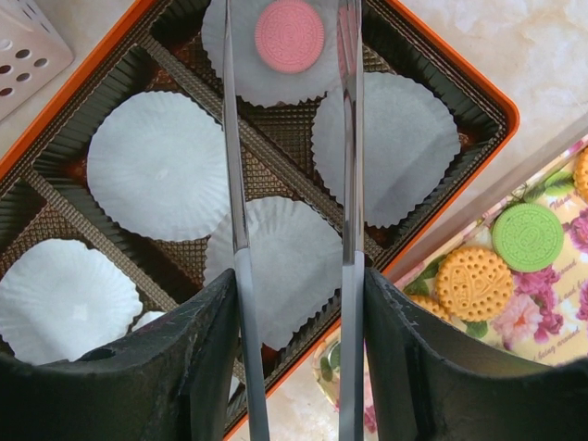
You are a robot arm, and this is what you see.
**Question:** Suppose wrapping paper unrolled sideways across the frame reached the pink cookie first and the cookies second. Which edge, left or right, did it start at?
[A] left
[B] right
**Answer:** A

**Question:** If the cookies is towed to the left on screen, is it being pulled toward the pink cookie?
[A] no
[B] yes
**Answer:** B

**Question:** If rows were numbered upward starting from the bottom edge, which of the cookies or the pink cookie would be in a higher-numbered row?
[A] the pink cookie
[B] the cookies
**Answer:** A

